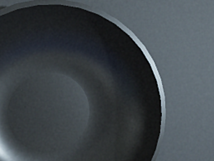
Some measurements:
camera-to-bowl at (47, 114) distance: 240 mm.
front-most of the point at (195, 118), the point at (136, 94): The point at (136, 94).
camera range to the point at (178, 6): 274 mm.
